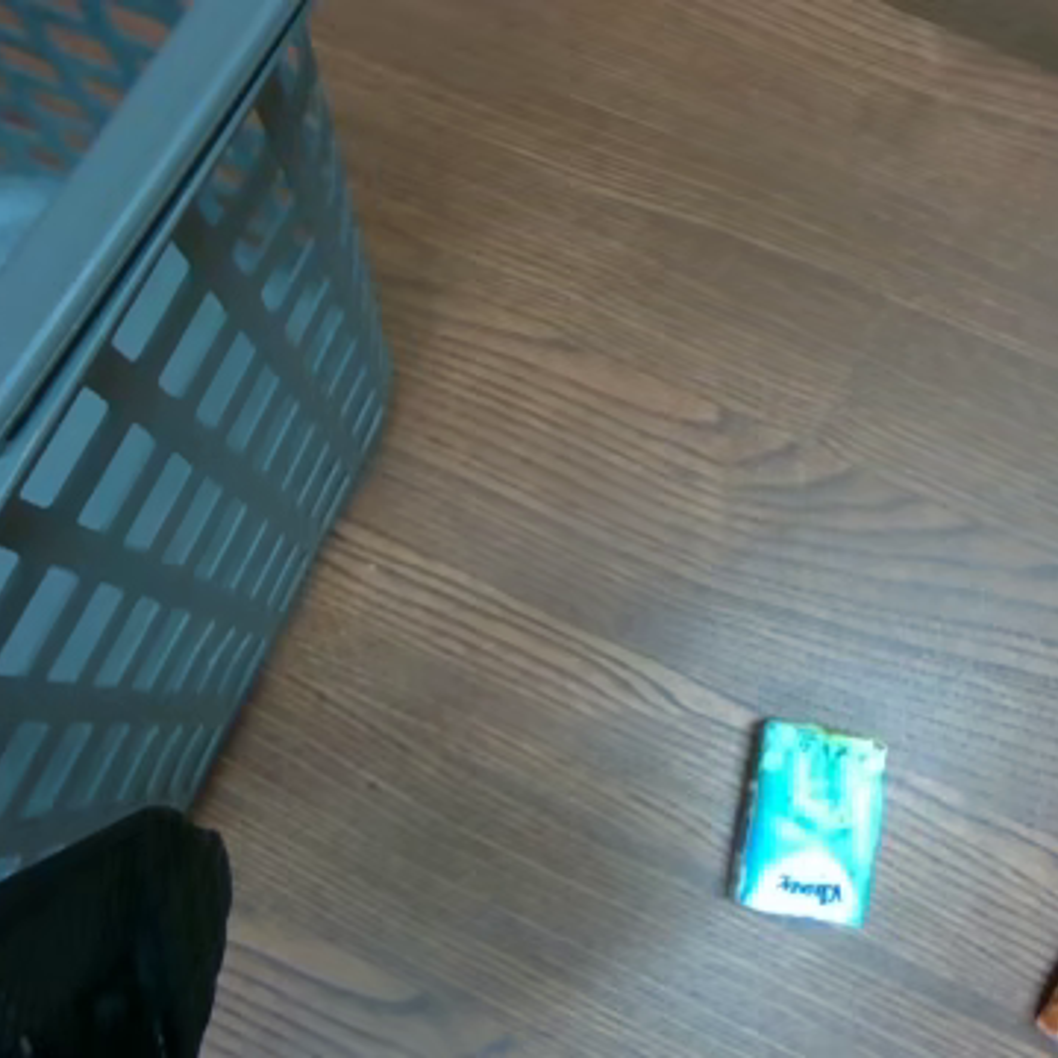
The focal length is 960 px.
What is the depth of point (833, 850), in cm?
38.1
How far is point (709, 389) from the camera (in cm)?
45.7
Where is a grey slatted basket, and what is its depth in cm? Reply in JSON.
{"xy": [60, 362], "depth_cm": 16.1}
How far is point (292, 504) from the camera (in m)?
0.336
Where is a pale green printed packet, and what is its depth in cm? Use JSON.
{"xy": [818, 797], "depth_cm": 38.7}
